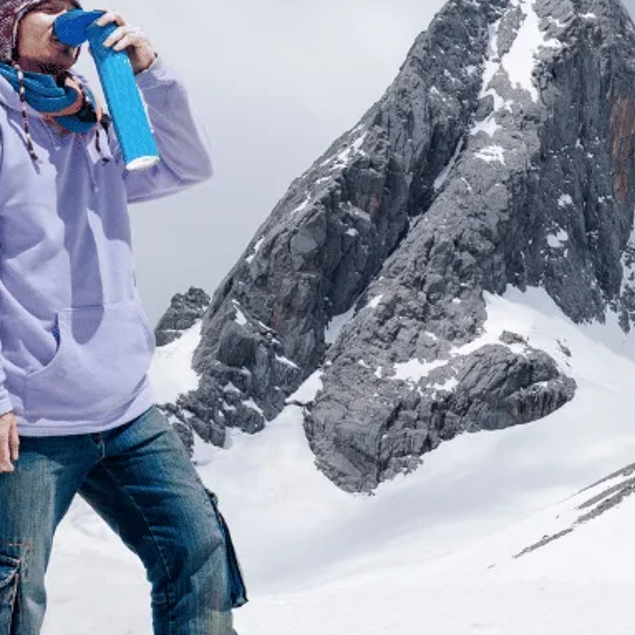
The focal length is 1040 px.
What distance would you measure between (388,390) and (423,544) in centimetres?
2298

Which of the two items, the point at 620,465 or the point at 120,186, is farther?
the point at 620,465

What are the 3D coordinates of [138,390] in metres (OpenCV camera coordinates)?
(-0.62, 0.25, 3.56)

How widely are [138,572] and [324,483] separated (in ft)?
240

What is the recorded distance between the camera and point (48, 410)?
10.9 ft

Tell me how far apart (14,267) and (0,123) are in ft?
1.63

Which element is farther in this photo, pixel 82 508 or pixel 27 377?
pixel 82 508

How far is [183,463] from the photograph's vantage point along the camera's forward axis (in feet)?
11.8

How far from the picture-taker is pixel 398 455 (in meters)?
76.3

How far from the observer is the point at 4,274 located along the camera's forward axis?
134 inches

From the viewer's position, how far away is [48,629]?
16.0 feet

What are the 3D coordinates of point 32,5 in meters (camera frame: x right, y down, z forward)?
(-1.00, -1.10, 3.65)

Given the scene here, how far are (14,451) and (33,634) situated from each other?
0.62 meters

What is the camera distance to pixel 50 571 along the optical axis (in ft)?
16.2

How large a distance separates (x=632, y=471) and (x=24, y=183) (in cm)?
2206

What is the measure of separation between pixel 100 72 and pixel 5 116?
37 centimetres

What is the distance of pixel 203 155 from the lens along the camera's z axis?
396 centimetres

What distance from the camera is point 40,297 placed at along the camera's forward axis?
3.41m

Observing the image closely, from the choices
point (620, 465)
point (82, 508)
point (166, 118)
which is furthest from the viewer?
point (82, 508)

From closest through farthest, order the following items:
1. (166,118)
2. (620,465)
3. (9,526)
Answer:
(9,526) < (166,118) < (620,465)

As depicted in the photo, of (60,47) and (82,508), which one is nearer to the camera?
(60,47)

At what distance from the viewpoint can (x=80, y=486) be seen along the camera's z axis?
11.8ft

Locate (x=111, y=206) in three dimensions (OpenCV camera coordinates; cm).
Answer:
(-74, -40, 375)
